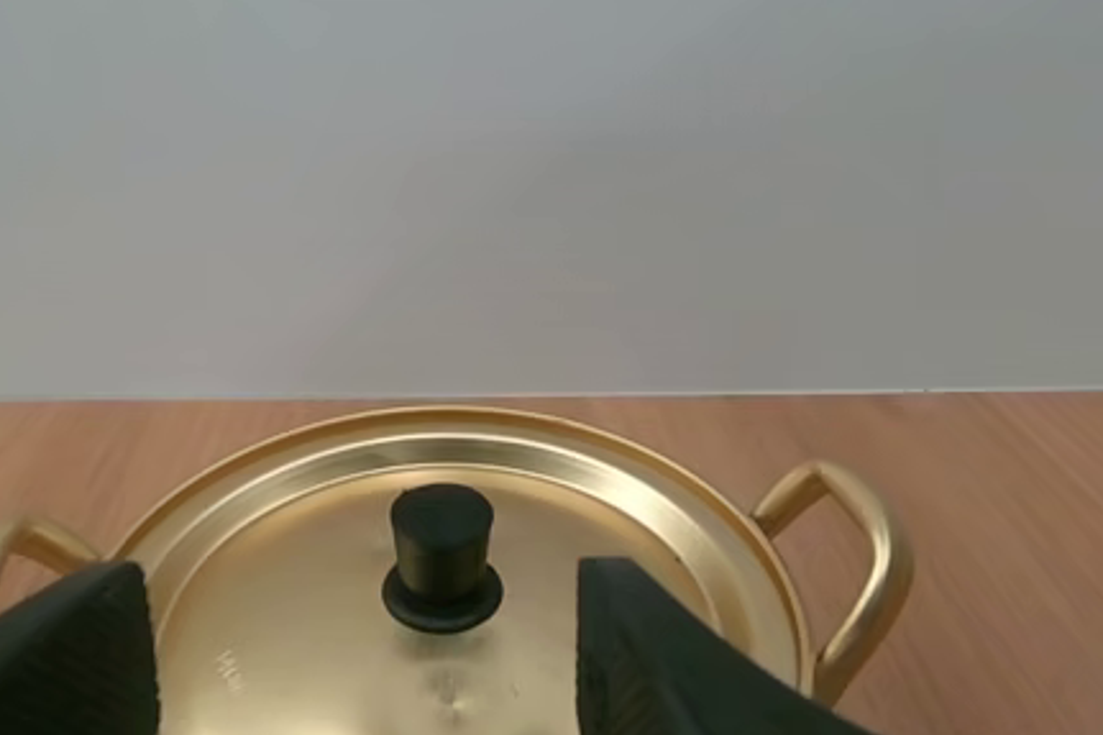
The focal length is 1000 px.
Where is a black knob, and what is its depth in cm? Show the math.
Location: (444, 587)
Edges: (442, 485), (442, 631)
Size in the image = 631 - 485 = 146 px
True size ~ 3.2 cm
Distance = focal length * true size / size in the image = 1000 * 3.2 / 146 = 21.9 cm
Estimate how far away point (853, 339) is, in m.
0.442
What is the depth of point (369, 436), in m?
0.295
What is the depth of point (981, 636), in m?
0.315
